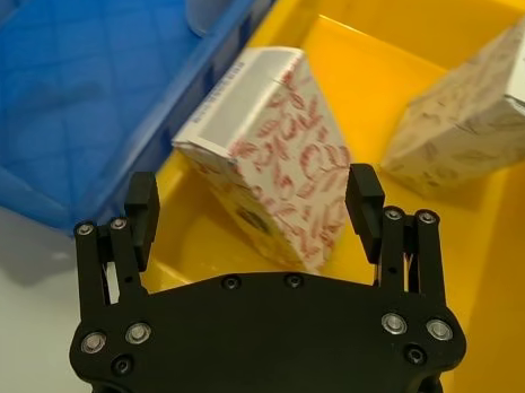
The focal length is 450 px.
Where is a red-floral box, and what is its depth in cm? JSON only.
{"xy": [263, 140], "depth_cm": 18.3}
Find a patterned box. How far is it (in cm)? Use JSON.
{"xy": [504, 107], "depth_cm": 18.5}
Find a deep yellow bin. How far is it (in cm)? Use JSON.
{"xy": [384, 17], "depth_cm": 31.4}
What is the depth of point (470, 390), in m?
0.210
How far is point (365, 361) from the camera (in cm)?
9.8
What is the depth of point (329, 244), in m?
0.230
